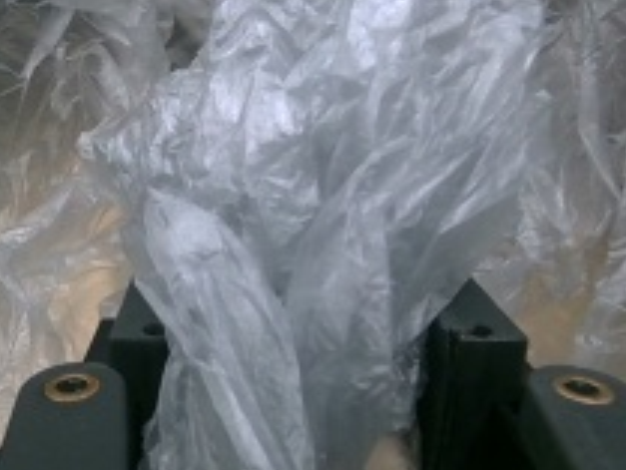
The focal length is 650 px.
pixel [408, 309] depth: 9 centimeters
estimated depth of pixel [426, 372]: 9 centimeters
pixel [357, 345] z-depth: 9 centimeters
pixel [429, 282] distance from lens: 9 centimeters
